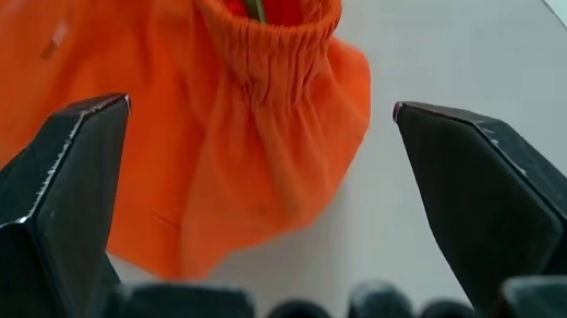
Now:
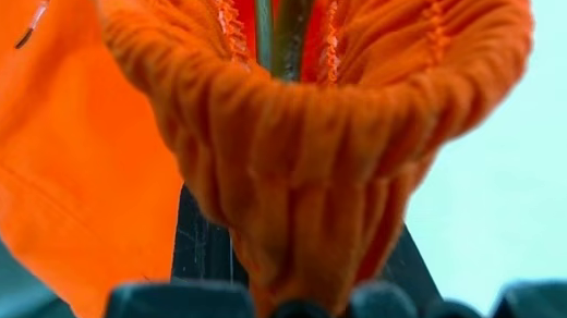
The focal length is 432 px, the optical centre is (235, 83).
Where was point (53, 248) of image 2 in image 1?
hidden
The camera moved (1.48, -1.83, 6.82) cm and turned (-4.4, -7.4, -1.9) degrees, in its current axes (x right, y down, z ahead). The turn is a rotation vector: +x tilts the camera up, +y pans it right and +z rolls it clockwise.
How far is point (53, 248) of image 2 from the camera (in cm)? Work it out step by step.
Match in image 1: hidden, so can't triangulate
Depth by eye ≈ 17.4 cm
